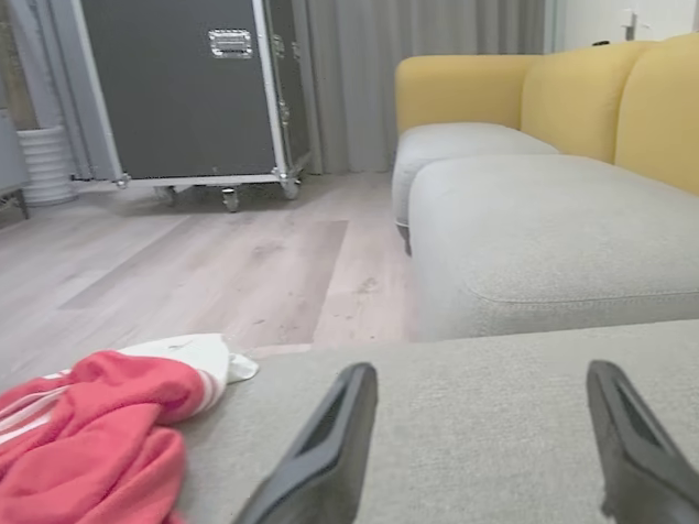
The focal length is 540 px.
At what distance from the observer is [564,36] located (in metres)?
3.014

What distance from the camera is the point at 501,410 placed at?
29.2 centimetres

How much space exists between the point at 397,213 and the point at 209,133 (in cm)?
111.8

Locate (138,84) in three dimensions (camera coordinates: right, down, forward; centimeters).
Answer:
(-84.2, -71.9, 256.7)

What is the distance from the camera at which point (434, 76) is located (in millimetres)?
2736

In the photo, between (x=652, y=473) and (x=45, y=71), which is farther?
(x=45, y=71)

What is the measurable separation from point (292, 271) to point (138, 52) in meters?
1.291

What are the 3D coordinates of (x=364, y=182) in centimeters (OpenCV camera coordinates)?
(10.3, -46.2, 330.2)

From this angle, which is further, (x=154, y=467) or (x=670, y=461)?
(x=154, y=467)

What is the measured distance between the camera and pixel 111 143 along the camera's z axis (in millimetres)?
2643

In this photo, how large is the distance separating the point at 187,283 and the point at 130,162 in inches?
42.63

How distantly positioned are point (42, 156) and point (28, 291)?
4.569ft

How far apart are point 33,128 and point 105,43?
908 millimetres

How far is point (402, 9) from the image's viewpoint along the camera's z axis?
3458 millimetres

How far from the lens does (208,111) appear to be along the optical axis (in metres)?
2.579

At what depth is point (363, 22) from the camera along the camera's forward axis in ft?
11.473

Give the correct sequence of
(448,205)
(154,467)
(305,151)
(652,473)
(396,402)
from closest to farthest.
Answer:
1. (652,473)
2. (154,467)
3. (396,402)
4. (448,205)
5. (305,151)

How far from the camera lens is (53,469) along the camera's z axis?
24.9 centimetres

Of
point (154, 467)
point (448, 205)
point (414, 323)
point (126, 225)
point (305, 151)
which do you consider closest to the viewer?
point (154, 467)

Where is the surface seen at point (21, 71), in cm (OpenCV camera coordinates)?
(-155.2, -90.7, 311.5)

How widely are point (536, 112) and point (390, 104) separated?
1.398 metres

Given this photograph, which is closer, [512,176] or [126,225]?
[512,176]

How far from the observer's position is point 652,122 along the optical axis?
130.8cm
